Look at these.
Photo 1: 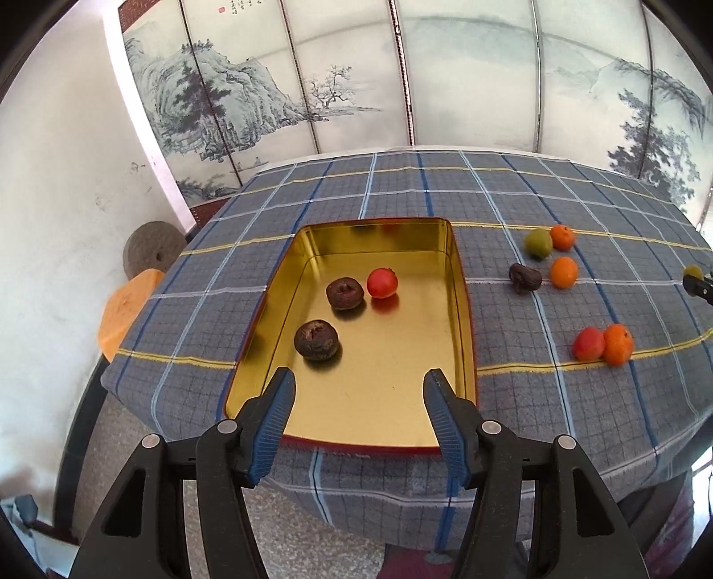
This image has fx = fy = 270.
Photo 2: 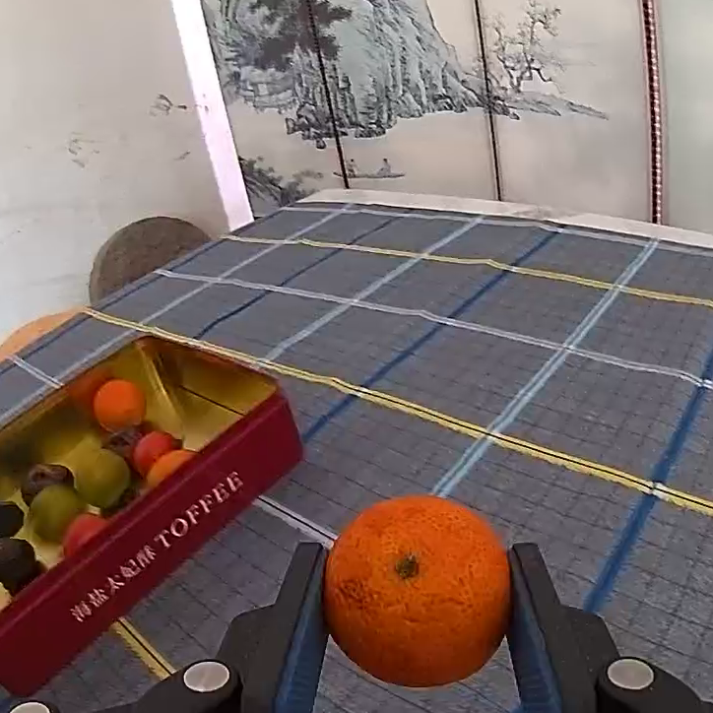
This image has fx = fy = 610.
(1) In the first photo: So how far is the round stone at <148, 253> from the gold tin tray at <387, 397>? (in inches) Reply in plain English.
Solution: Somewhere around 63.7 in.
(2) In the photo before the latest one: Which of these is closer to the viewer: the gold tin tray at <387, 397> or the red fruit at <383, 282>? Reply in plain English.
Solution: The gold tin tray is closer.
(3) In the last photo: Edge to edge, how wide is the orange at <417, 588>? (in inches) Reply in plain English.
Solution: 1.3 in wide.
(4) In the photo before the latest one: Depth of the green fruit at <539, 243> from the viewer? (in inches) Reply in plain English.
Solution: The camera is 10.6 in from the green fruit at <539, 243>.
